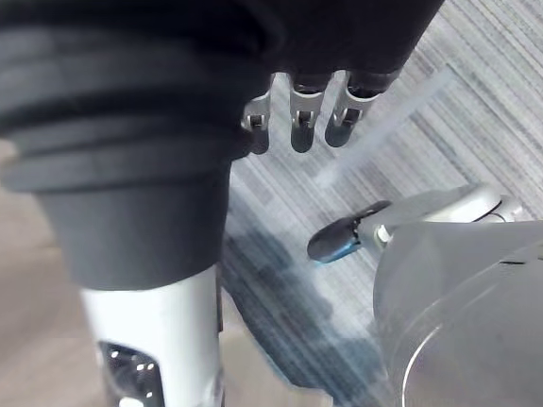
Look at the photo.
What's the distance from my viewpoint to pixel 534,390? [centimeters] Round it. Around 8 cm
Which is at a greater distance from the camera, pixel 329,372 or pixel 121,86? Pixel 329,372
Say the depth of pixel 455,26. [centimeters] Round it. Around 51 cm
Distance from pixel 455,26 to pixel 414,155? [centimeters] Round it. Around 23 cm
